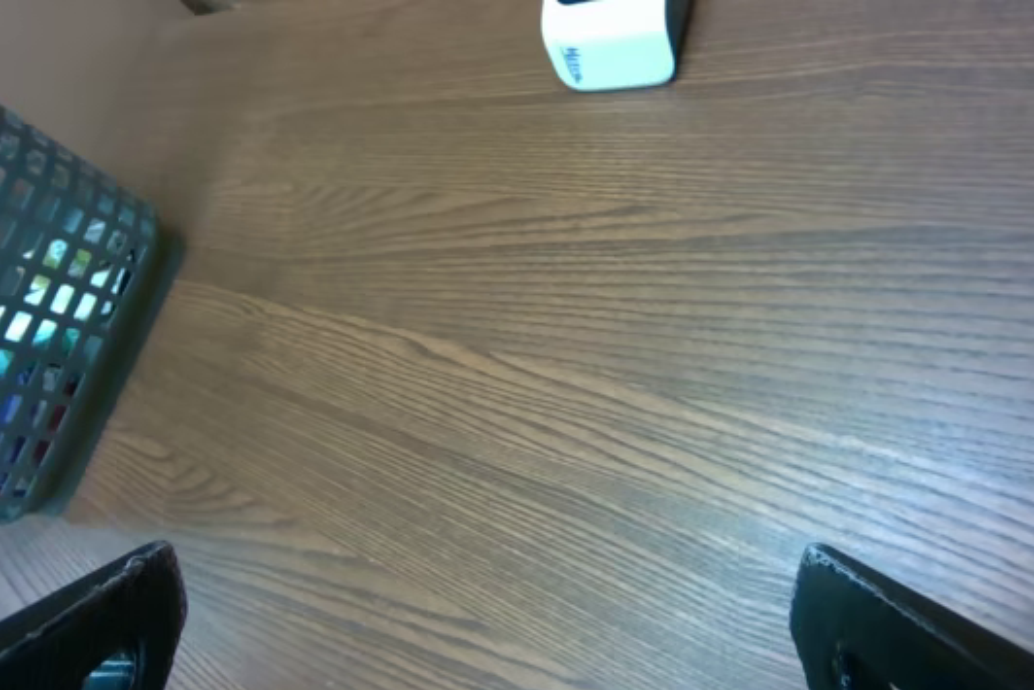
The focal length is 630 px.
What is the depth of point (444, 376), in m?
0.456
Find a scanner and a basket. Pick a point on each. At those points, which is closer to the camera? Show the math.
Scanner: at (609, 39), depth ≈ 42.1 cm
Basket: at (2, 333), depth ≈ 54.5 cm
Comparison: 42.1 < 54.5
Answer: scanner
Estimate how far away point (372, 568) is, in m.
0.432
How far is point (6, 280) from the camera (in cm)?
54.2
